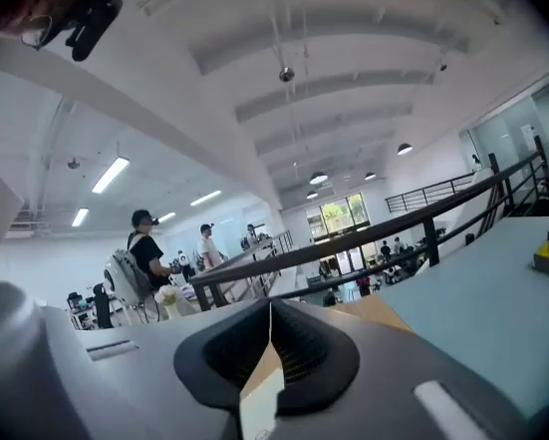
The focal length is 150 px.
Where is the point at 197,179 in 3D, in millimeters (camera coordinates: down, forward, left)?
(-1399, 4713, 2597)

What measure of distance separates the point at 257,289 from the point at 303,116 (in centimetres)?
408.9

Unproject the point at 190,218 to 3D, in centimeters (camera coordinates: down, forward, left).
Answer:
(-9.7, 602.7, 361.4)

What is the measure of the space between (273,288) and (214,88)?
369.0 centimetres

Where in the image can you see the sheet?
[260, 407]

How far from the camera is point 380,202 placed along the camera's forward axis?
6327mm

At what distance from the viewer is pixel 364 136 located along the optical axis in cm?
490.3

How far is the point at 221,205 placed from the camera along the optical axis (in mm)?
6088

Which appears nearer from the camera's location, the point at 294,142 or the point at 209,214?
the point at 294,142

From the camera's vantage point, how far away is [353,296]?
4637mm

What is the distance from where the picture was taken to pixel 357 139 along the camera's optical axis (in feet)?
16.54

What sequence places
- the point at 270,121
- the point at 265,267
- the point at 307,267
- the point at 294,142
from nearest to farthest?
the point at 265,267
the point at 270,121
the point at 294,142
the point at 307,267

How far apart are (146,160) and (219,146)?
2.62 meters

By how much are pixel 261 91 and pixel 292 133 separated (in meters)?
1.67

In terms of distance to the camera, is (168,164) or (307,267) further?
(307,267)

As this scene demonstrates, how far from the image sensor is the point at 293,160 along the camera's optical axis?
5485 millimetres

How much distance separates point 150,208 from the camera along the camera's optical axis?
16.640 ft

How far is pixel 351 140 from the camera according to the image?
5025 mm
